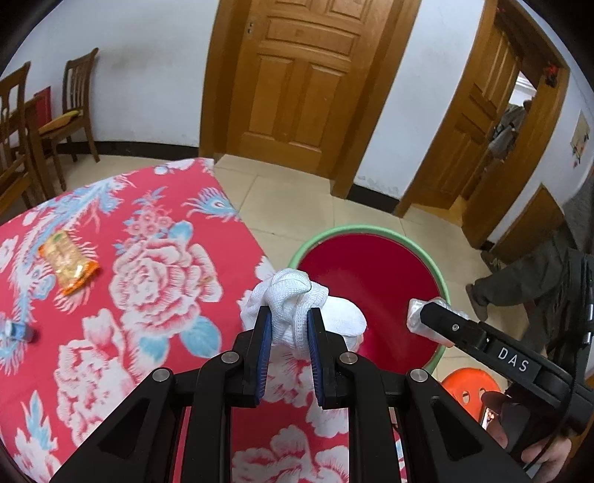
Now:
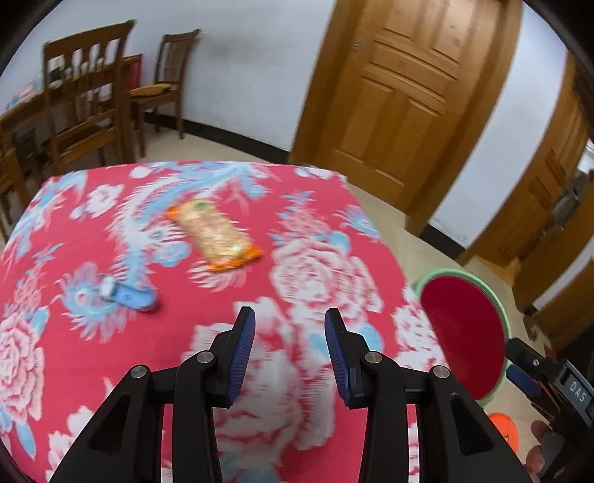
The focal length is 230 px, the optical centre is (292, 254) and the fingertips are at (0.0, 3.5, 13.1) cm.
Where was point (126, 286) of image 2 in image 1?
[19, 325]
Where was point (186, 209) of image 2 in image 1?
[48, 244]
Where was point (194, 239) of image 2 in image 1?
[55, 269]
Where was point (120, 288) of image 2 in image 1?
[16, 327]
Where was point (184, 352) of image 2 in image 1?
[55, 370]
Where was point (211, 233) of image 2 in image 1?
[61, 261]
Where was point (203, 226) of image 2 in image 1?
[57, 256]
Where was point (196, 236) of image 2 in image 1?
[53, 267]
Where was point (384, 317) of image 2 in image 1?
[222, 305]
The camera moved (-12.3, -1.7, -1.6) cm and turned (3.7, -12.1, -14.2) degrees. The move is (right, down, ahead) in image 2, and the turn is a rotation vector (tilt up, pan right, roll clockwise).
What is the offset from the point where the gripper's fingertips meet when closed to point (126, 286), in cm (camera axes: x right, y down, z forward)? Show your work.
Match in image 1: (19, 325)
Lens distortion: too large to triangulate
Estimated depth: about 15.8 cm
Right of the camera: about -14.2 cm
Down from the camera: about 2.8 cm
Offset = (right, down, depth) - fingertips = (-14.2, 2.8, 15.8) - (0.0, 3.5, 13.1) = (-14.2, -0.7, 2.7) cm
Is that point where the fingertips would close? no
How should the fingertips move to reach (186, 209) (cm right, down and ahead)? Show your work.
Match in image 1: (48, 244)
Lens distortion: too large to triangulate
Estimated depth: about 21.9 cm
Right of the camera: about -11.0 cm
Down from the camera: about -4.6 cm
Offset = (right, down, depth) - fingertips = (-11.0, -4.6, 21.9) - (0.0, 3.5, 13.1) = (-11.0, -8.1, 8.8) cm
Is that point where the fingertips would close? no
